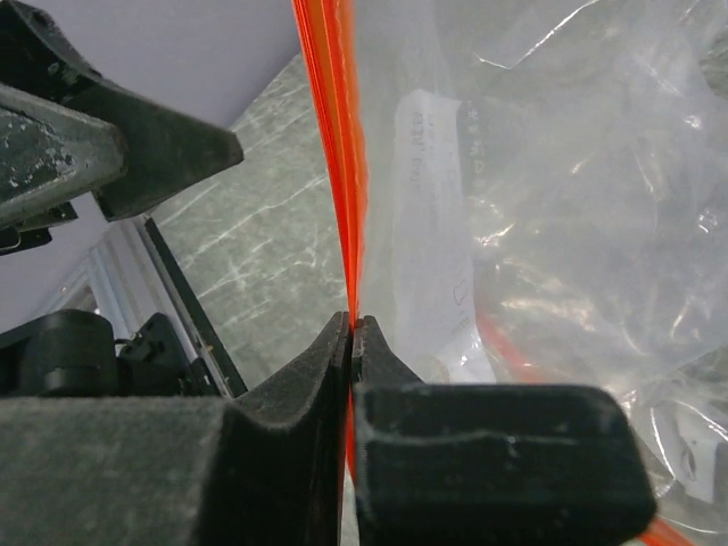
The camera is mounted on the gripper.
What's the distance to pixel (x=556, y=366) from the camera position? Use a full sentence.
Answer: The range from the camera to pixel (x=556, y=366) is 11.4in.
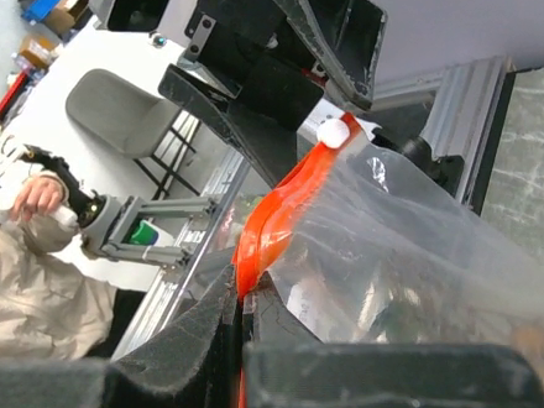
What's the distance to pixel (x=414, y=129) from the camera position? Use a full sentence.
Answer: The range from the camera to pixel (x=414, y=129) is 31.4in.
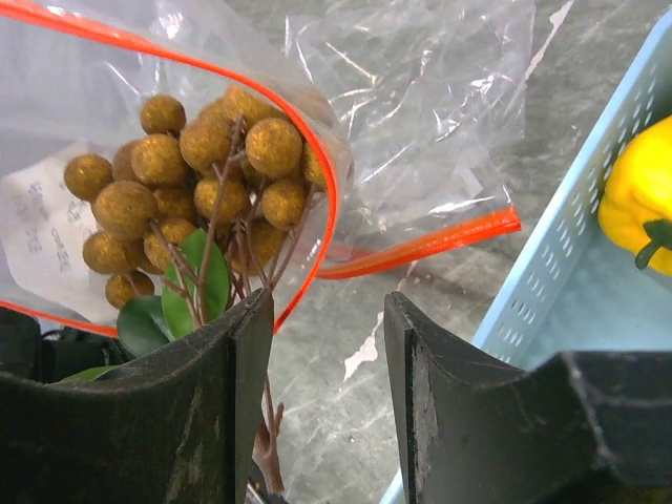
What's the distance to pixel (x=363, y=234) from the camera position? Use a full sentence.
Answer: The range from the camera to pixel (x=363, y=234) is 13.1in.
